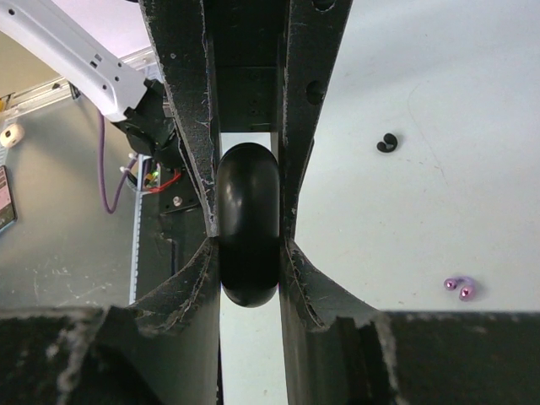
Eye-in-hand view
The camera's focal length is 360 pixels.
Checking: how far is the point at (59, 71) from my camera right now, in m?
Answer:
0.405 meters
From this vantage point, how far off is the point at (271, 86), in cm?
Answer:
17.1 centimeters
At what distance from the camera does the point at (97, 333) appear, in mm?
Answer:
34 millimeters
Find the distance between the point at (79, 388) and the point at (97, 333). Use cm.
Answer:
0.5 centimeters
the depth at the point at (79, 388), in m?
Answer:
0.031 meters
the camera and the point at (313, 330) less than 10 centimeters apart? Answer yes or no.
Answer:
yes
